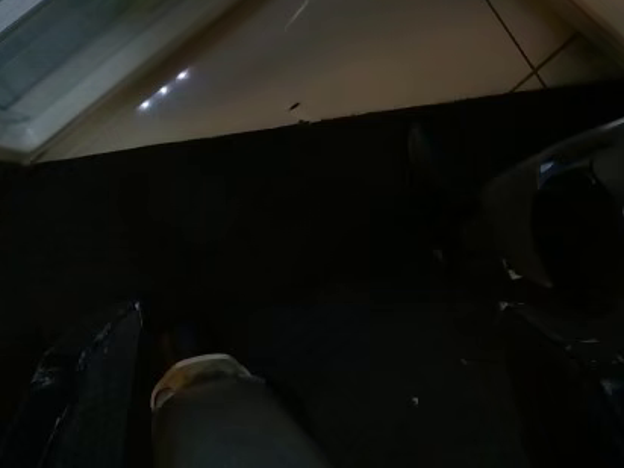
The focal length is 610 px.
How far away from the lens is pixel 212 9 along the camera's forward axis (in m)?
0.560

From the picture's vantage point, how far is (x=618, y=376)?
8.0 cm

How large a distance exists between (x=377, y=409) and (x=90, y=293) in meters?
0.343

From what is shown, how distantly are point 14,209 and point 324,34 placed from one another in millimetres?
366

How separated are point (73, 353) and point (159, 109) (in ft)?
1.854

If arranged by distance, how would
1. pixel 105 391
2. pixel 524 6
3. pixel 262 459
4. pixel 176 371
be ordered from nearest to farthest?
pixel 105 391
pixel 262 459
pixel 176 371
pixel 524 6

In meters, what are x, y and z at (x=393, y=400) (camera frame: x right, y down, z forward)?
(0.092, 0.191, 0.695)

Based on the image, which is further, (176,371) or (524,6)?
(524,6)

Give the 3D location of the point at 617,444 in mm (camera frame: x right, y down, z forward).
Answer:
(36, 25, 73)

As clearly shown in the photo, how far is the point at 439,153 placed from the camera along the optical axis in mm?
684

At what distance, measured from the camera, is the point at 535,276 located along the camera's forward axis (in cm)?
43.6

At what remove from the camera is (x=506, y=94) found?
2.285ft

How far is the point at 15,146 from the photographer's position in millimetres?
475

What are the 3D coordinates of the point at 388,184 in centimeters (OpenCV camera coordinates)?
(8.3, -5.4, 67.4)

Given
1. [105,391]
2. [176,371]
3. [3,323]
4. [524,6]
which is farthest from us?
[524,6]

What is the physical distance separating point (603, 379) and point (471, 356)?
66.2 centimetres

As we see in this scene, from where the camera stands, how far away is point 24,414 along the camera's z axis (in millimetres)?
70

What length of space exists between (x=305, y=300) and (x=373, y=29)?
11.78 inches

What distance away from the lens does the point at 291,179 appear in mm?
651

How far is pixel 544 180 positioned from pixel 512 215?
0.059 m

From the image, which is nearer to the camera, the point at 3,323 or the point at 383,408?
the point at 3,323

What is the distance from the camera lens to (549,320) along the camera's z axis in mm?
97
